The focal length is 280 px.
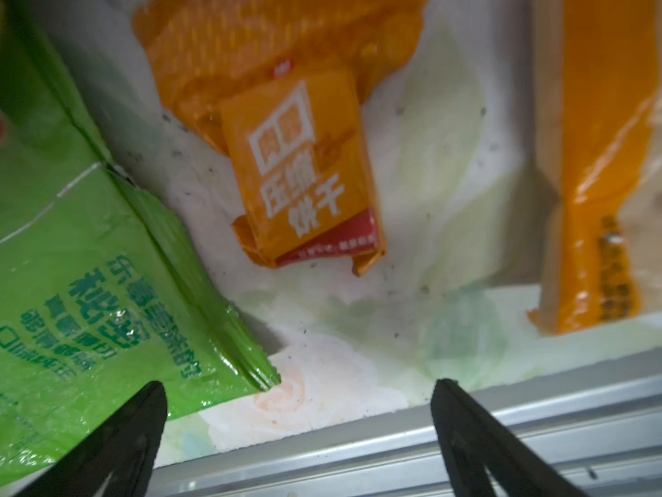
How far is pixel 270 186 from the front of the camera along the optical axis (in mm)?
66

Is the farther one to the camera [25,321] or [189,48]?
[25,321]

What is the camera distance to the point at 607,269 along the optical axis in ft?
0.25

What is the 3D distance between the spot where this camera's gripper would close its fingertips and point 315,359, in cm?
2.1

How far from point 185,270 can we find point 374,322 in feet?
0.23

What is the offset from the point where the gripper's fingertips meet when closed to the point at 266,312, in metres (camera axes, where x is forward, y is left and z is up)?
(0.011, 0.014, 0.025)

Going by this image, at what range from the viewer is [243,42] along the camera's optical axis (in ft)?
0.22

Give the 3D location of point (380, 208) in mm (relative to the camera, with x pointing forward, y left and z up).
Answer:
(88, -14, 12)

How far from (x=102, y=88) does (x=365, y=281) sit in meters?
0.10

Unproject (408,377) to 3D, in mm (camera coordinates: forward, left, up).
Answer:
(117, -30, -48)

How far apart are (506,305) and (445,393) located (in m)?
0.03

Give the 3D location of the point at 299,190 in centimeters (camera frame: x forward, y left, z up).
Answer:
(6.5, 0.8, 1.3)

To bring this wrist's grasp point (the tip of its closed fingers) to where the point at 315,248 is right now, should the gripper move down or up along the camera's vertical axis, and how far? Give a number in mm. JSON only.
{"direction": "up", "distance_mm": 48}

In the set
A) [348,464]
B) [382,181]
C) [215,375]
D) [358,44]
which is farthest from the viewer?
[348,464]

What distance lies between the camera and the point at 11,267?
3.47 inches

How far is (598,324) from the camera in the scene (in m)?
0.08

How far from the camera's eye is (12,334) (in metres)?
0.10

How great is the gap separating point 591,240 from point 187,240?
114mm

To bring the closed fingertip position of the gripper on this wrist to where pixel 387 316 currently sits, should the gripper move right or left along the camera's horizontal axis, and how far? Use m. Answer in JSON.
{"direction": "right", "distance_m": 0.031}

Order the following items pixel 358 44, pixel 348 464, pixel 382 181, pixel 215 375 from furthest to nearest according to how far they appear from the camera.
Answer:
pixel 348 464 → pixel 215 375 → pixel 382 181 → pixel 358 44

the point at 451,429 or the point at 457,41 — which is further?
the point at 451,429

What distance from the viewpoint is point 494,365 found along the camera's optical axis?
0.374 ft

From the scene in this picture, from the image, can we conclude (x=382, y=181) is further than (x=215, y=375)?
No

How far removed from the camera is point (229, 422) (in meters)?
0.13

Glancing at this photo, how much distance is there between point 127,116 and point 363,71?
0.07 meters

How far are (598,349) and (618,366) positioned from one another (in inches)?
0.42

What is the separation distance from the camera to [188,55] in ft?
0.23
